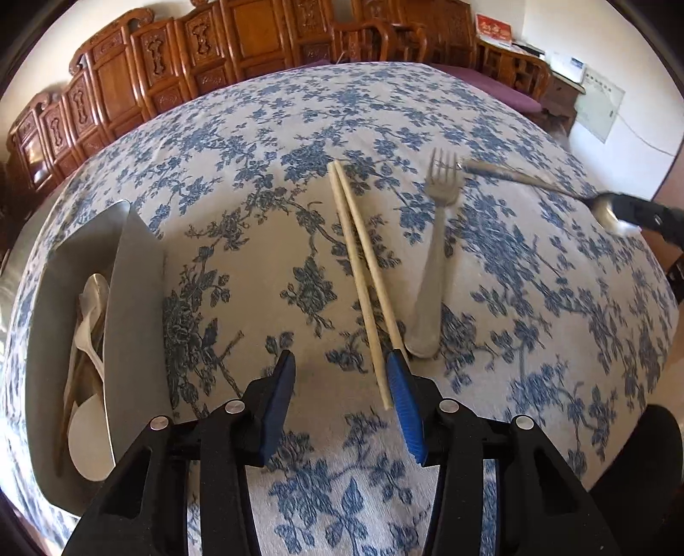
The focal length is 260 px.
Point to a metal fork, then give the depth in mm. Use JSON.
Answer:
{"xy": [434, 265], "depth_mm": 158}

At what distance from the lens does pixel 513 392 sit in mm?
115

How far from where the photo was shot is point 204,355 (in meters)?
0.134

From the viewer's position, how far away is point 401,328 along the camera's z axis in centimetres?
13.8

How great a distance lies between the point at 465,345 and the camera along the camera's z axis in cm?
13.1

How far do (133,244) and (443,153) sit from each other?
276 mm

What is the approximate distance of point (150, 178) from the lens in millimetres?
241

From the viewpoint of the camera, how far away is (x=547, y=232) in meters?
0.171

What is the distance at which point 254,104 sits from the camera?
326 mm

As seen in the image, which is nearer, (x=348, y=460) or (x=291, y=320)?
(x=348, y=460)

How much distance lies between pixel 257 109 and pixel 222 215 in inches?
9.64

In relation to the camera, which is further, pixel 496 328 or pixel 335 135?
pixel 335 135

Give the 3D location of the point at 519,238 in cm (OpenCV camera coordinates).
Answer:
(13.9, -4.1, 16.8)

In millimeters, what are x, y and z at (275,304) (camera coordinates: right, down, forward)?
(-38, 8, 149)

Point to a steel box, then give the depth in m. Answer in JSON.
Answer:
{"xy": [137, 300], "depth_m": 0.119}

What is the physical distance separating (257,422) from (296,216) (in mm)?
148

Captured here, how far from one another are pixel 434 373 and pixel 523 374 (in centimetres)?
5.7

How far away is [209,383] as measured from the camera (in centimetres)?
12.6

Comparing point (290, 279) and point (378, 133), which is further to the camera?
point (378, 133)
